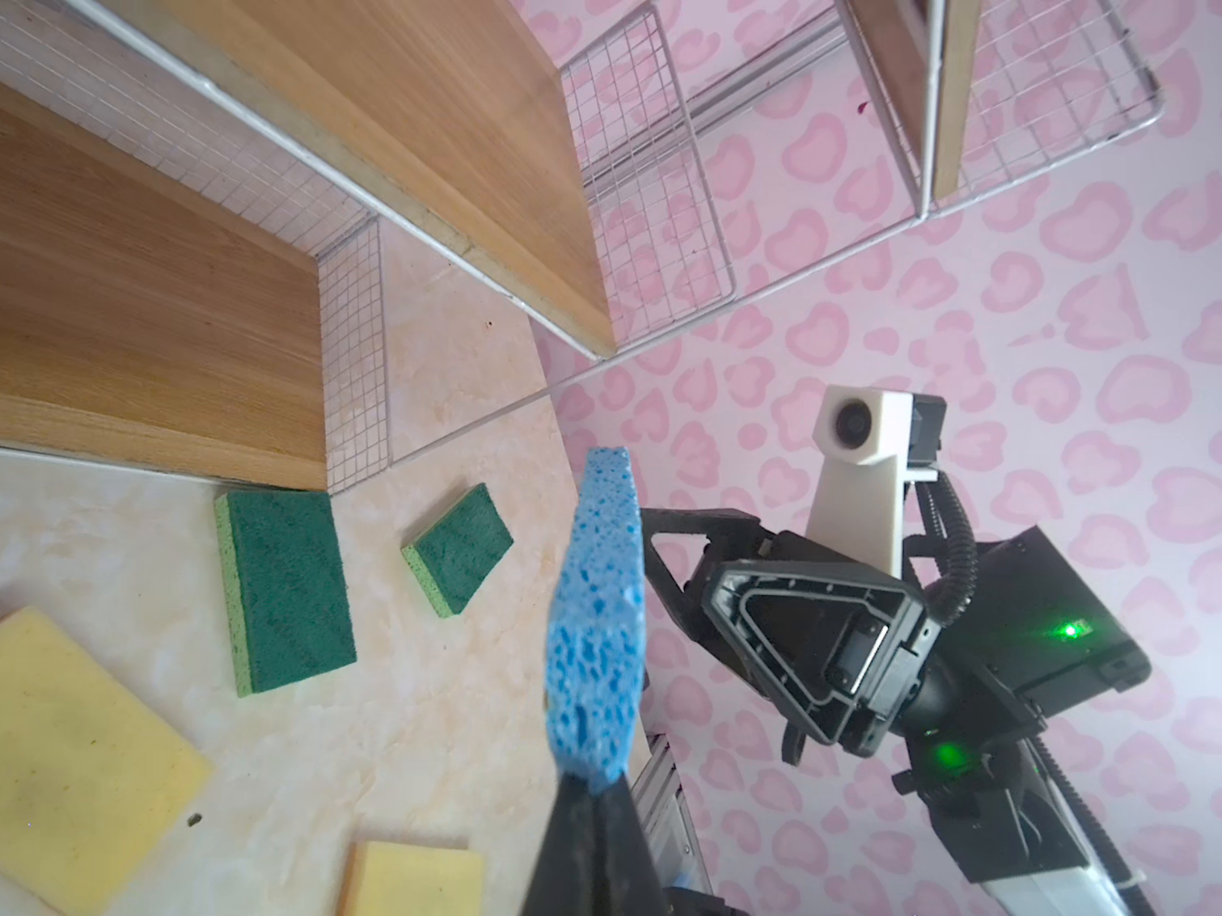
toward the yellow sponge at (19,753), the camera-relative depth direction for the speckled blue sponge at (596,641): farther
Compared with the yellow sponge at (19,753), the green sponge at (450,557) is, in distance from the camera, farther.
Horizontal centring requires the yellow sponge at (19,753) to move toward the right.
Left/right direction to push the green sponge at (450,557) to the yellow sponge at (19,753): left.
